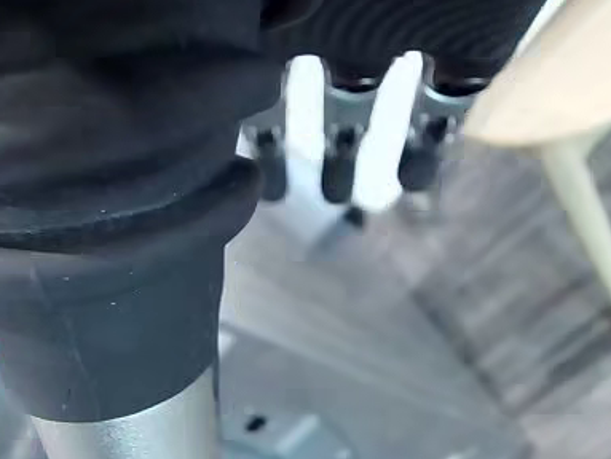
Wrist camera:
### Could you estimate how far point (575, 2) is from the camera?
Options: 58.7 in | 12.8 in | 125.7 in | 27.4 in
12.8 in

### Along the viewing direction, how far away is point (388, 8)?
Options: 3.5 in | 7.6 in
3.5 in

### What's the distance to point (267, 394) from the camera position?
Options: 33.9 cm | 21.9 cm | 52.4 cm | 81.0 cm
33.9 cm

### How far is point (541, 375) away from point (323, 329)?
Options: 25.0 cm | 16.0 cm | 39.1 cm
39.1 cm

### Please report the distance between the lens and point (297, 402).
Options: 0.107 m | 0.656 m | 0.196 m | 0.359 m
0.359 m

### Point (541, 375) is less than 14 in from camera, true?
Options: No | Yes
No

